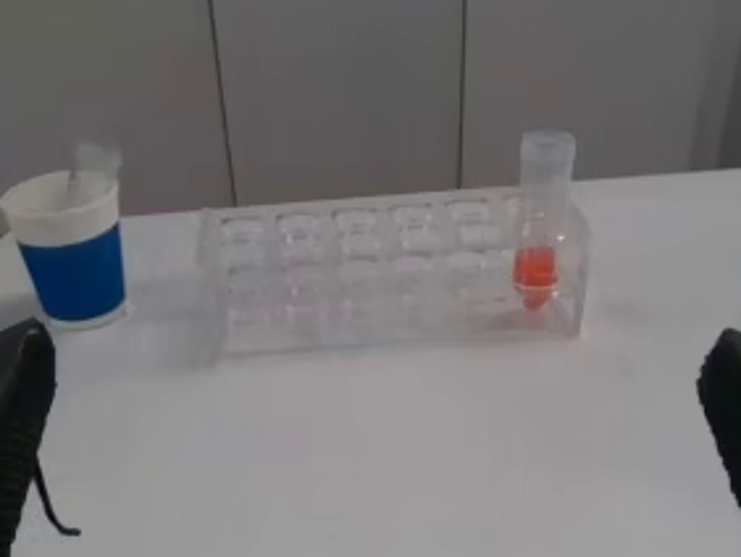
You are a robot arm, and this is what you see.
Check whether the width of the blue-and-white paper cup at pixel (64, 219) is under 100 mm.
Yes
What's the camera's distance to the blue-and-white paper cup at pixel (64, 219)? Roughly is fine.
54 cm
